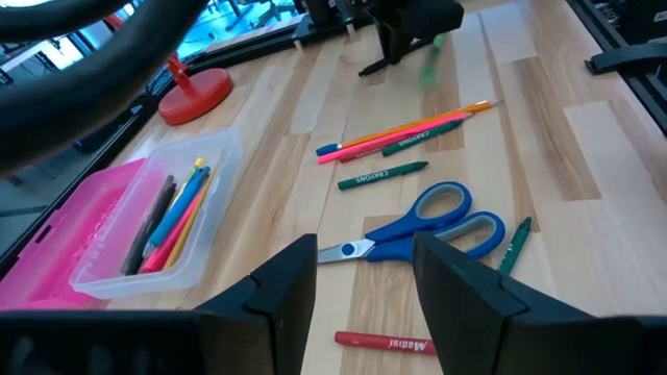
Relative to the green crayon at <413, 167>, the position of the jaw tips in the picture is lower.
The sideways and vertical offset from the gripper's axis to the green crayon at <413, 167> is 62 mm to the right and 32 mm down.
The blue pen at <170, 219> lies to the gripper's left.
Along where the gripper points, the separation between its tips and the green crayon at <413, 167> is 209 mm.
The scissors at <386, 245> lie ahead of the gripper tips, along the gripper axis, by 137 mm.
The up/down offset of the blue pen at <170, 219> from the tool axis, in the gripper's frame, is 99 mm down.
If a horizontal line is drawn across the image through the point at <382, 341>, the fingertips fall above it.
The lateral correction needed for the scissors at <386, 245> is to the right.
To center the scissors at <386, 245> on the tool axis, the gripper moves 29 mm to the right and 75 mm down.
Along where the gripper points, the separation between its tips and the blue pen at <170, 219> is 238 mm.
